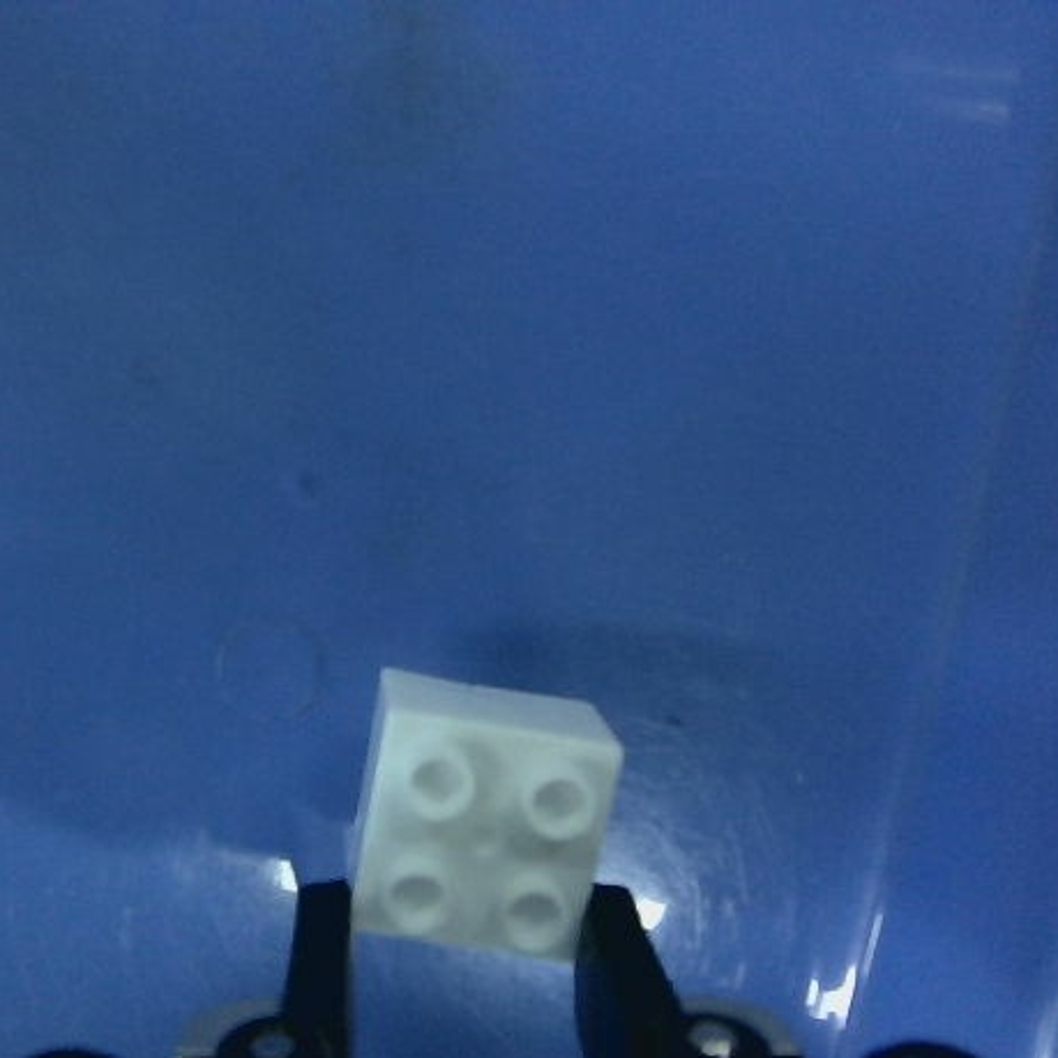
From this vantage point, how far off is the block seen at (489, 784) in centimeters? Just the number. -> 14.5
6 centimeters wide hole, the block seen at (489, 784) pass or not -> yep
